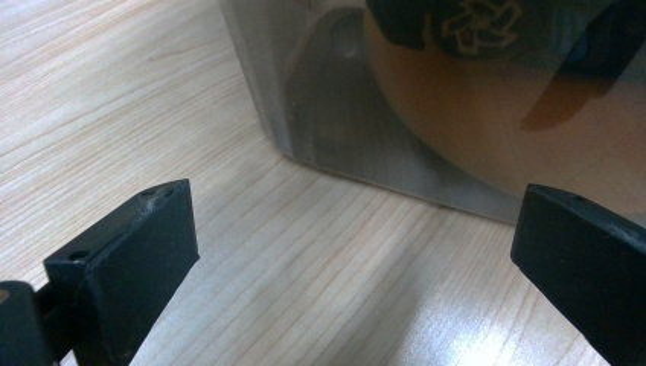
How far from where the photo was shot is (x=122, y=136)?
0.522 ft

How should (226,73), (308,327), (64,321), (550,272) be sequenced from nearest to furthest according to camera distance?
(64,321) < (550,272) < (308,327) < (226,73)

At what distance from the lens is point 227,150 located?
15.8 centimetres

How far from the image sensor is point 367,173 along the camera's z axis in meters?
0.145

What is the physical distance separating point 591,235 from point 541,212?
0.040 ft

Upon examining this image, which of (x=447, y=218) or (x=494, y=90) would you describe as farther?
(x=447, y=218)

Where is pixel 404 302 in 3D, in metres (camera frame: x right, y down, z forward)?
(0.032, 0.047, 0.129)

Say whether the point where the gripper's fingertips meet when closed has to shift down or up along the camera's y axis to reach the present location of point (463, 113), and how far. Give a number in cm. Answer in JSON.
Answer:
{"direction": "up", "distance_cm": 2.6}

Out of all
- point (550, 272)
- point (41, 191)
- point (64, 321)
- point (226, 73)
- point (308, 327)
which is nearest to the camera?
point (64, 321)

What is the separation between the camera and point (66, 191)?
145mm

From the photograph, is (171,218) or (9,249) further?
(9,249)

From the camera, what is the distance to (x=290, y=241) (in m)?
0.139

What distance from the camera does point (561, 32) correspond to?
79 mm

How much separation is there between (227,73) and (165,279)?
133mm

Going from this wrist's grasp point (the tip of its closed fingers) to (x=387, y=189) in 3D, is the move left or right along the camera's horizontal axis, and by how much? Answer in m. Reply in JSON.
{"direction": "right", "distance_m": 0.020}

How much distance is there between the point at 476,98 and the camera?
0.278 ft

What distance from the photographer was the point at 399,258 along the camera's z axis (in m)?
0.138

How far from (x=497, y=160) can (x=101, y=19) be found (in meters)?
0.229

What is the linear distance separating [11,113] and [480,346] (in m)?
0.237

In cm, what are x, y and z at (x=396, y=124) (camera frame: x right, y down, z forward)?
(2.2, -1.8, 10.0)

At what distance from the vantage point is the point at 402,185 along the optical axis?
5.68 inches

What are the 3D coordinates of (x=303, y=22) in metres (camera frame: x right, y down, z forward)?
(-0.005, -0.040, 0.083)

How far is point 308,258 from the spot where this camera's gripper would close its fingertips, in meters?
0.036

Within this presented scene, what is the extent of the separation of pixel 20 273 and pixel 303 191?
0.379 ft

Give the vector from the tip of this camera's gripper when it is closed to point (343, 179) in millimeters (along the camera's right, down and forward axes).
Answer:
(0, -9, 40)

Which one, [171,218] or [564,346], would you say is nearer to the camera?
[171,218]
